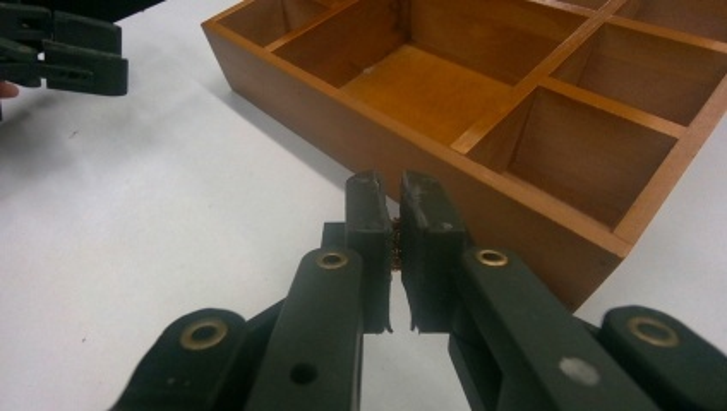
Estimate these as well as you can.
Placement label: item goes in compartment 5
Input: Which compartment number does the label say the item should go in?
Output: The label says it should go in compartment 5.
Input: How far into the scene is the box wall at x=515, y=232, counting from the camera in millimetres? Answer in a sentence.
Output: The camera's distance to the box wall at x=515, y=232 comes out to 140 mm.
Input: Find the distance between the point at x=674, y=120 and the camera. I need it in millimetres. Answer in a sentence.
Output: The distance from the camera to the point at x=674, y=120 is 191 mm.
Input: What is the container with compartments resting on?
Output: A plain white surface
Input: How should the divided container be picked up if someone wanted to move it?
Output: Keep it level, supporting both sides
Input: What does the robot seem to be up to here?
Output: Handling a small item near a box
